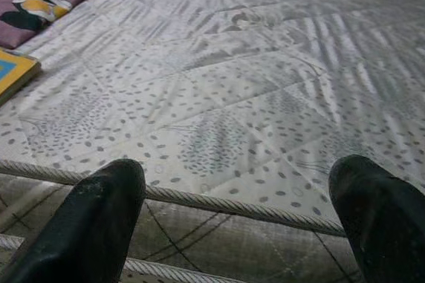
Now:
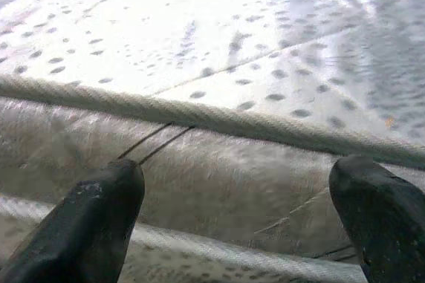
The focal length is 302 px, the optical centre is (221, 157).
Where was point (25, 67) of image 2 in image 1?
hidden
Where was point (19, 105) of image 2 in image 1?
hidden
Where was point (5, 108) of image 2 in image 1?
hidden
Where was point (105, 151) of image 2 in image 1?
[183, 230]
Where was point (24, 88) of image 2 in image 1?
hidden
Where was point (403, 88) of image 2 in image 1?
hidden
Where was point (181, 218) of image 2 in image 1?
[223, 266]
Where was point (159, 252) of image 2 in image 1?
out of view
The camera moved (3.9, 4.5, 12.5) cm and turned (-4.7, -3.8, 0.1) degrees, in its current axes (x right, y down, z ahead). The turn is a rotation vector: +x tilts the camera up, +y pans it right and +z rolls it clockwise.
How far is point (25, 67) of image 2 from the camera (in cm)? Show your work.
In image 1: hidden, so can't triangulate
Depth by eye ≈ 15.3 cm
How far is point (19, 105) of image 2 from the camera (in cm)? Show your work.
In image 1: hidden, so can't triangulate
Depth by eye ≈ 14.3 cm
